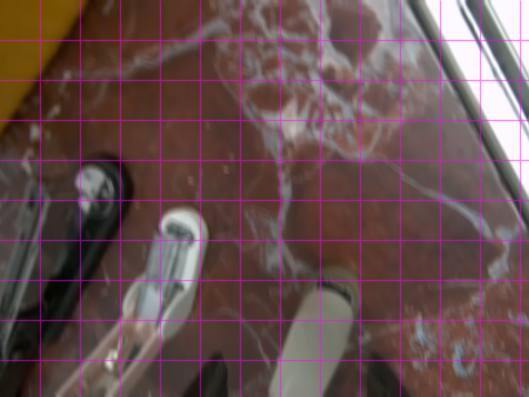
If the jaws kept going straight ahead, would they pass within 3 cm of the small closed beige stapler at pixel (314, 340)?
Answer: yes
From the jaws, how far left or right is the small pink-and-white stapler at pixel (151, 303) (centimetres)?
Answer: left: 7.8
